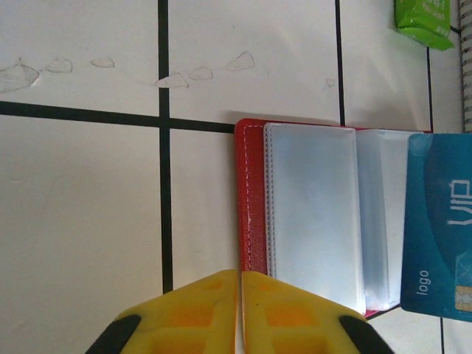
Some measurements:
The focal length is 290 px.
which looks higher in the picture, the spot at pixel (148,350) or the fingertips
the fingertips

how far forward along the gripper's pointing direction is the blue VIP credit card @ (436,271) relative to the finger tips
3 centimetres

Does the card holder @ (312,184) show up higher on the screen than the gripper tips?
yes

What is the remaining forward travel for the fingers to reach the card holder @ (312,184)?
5 centimetres

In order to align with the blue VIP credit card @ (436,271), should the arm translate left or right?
right

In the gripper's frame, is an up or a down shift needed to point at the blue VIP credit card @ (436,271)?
down

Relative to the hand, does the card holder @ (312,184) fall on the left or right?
right

